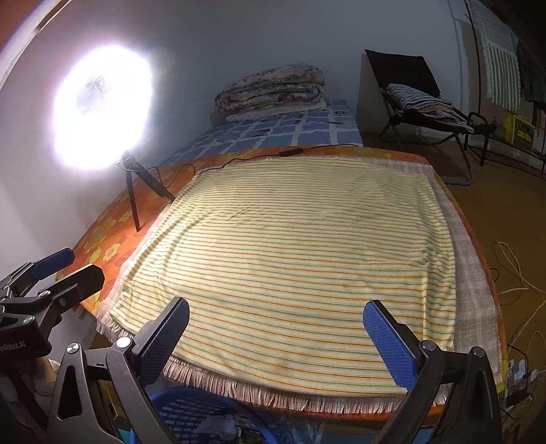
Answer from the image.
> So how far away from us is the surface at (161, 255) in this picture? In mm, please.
approximately 349 millimetres
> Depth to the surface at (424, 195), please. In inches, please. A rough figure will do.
approximately 13 inches
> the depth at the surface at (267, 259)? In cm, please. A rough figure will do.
approximately 30 centimetres
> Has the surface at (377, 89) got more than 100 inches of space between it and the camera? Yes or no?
no
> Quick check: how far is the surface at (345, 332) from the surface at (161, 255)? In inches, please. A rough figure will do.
approximately 13 inches
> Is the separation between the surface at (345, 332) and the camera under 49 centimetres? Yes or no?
yes
